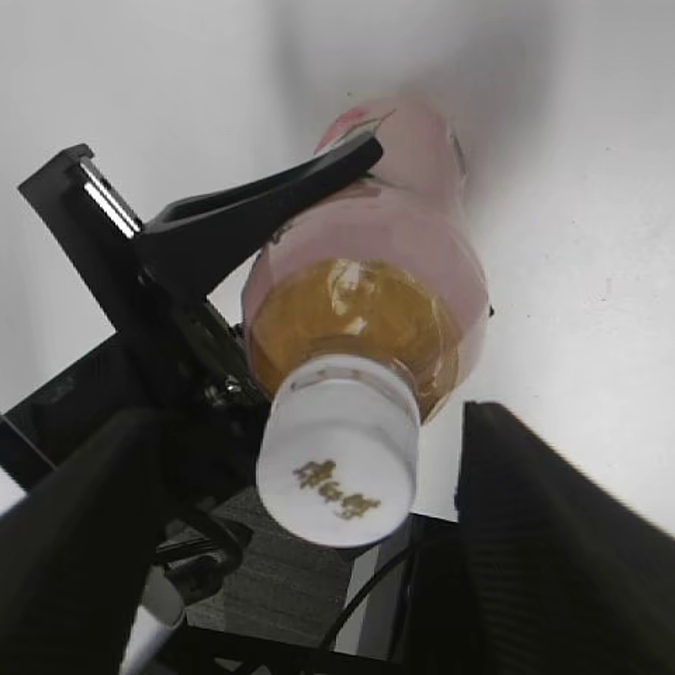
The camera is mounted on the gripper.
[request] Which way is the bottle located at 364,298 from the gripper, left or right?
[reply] right
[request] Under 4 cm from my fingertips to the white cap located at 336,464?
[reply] yes
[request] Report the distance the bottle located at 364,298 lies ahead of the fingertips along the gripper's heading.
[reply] 59 mm
